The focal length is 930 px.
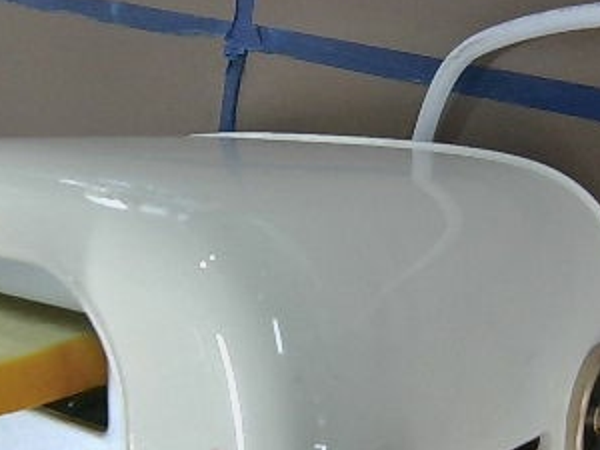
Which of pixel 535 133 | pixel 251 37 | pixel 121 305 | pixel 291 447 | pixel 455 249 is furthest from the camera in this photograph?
pixel 251 37

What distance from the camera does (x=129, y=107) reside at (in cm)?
42.8

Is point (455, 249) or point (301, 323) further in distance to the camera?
point (455, 249)

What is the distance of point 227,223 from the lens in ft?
0.589

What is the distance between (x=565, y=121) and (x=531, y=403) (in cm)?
11.2

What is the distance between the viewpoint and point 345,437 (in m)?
0.166

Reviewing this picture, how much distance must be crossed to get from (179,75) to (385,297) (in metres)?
0.244

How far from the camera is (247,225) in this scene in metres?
0.180

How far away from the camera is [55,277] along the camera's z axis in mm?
203

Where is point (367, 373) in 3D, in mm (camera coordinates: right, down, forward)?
(12, 28, 172)

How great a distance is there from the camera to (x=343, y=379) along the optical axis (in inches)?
6.60

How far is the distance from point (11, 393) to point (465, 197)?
11.5cm

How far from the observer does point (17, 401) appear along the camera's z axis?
0.675ft

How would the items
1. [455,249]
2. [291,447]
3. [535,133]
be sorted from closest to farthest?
[291,447] → [455,249] → [535,133]

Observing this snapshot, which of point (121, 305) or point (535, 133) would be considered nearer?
point (121, 305)

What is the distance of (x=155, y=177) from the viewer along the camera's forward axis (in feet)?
0.653

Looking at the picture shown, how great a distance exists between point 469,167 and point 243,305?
0.114m

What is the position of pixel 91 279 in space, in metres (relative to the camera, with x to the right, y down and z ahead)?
(-0.041, 0.011, 0.189)

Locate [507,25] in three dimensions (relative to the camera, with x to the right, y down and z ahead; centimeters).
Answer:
(6.6, -6.4, 29.8)

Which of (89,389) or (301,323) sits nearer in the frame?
(301,323)

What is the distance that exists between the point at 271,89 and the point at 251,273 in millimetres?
210

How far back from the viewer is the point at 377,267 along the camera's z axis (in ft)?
0.615
